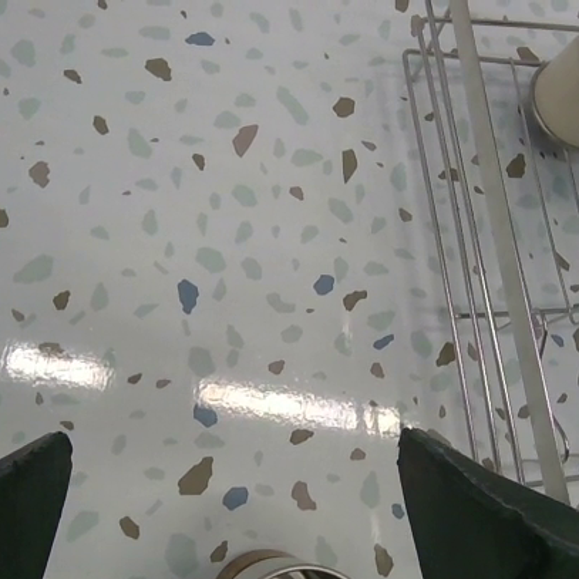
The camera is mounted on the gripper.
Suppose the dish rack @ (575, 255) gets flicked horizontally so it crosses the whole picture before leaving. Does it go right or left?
left
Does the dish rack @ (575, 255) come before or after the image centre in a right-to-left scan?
before
